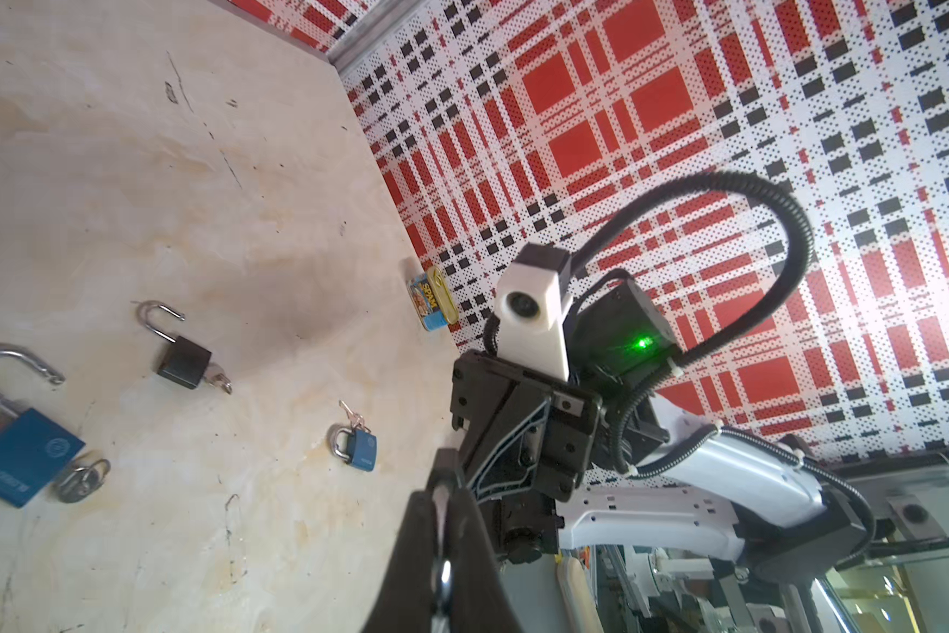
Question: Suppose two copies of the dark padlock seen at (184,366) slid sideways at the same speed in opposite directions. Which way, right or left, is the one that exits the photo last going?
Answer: right

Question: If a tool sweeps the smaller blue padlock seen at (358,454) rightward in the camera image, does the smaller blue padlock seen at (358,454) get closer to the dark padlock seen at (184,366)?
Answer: no

